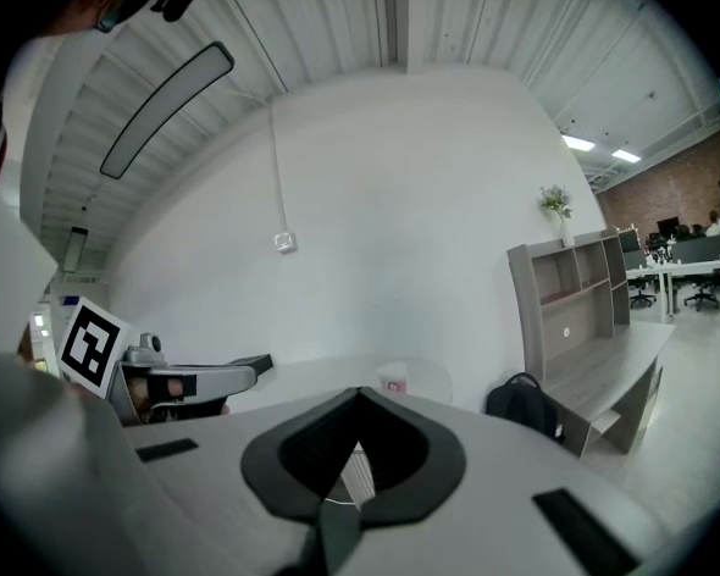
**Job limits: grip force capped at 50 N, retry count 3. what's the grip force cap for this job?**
Grip force is capped at 50 N.

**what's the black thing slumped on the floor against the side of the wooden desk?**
It's a black backpack.

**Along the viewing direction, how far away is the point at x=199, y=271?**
The depth at the point at x=199, y=271 is 94.8cm.

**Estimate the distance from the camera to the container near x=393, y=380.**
The container near x=393, y=380 has a depth from the camera of 32.2cm.

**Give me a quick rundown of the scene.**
Wide fisheye view of a bright office with a big blank white wall and a ribbed white ceiling. A gripper fills the bottom of the frame, and a second gripper device with a square black-and-white marker is on the left. On the right there's a wood-look desk with shelves, with more desks and office chairs further back by a brick wall.

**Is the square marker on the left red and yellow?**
No, the marker is black and white.

